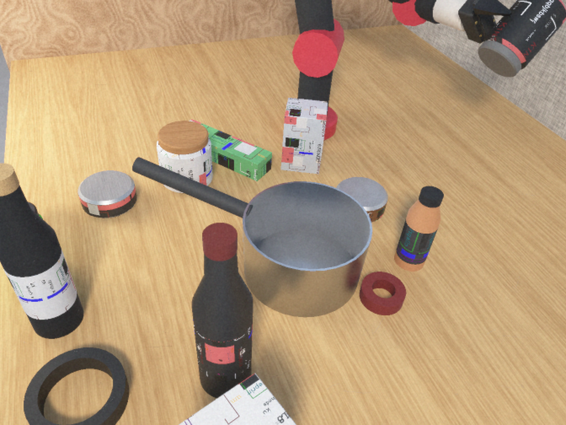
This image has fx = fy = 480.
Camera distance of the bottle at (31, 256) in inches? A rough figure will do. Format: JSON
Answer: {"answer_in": 19}
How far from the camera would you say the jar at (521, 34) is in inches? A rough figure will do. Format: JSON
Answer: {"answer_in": 29}
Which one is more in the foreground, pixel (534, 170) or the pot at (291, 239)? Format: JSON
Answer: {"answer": "pot at (291, 239)"}
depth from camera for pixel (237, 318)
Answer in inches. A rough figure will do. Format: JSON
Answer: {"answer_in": 18}
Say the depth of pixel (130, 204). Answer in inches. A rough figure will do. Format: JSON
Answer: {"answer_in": 30}
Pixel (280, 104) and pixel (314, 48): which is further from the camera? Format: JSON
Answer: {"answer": "pixel (280, 104)"}
